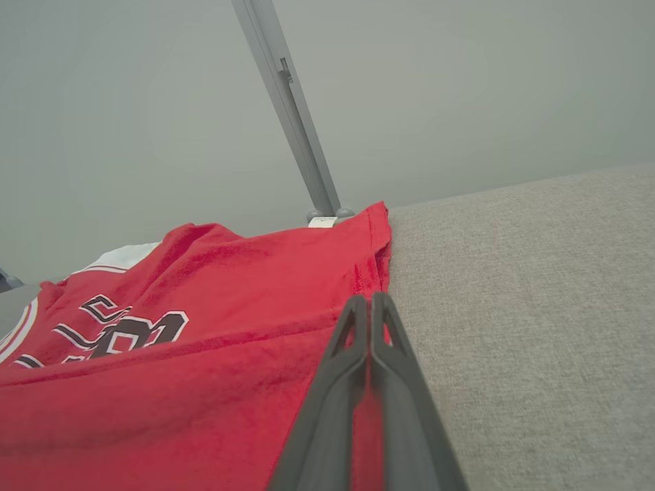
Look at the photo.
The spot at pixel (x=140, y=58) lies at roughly 61 centimeters from the camera.
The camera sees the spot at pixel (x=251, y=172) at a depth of 69 centimeters.
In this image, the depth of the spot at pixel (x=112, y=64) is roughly 63 centimeters.
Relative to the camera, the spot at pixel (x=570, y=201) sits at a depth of 26 centimeters.
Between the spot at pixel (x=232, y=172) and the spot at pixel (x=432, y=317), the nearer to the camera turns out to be the spot at pixel (x=432, y=317).
